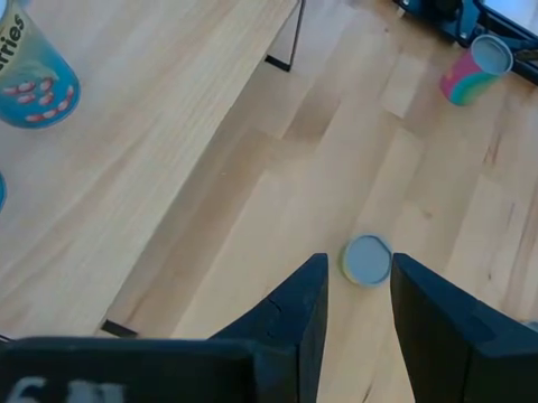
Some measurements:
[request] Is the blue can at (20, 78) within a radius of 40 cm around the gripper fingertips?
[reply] Yes
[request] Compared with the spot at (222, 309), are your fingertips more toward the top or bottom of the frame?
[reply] Top
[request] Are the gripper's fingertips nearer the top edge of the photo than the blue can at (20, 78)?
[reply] No
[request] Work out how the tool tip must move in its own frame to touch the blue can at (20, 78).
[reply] Left by 21.9 cm, up by 5.3 cm, forward by 16.5 cm
